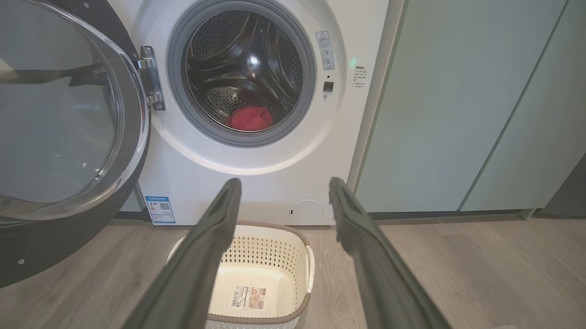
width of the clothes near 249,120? 2.6 inches
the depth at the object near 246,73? 20.6 inches
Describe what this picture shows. A gripper with two dark fingers points toward an open white front-loading washing machine with a red cloth inside, and a cream-colored plastic basket sits on the wood-look floor in front of it.
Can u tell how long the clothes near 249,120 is 4.4 inches
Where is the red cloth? The red cloth is inside the drum of the washing machine.
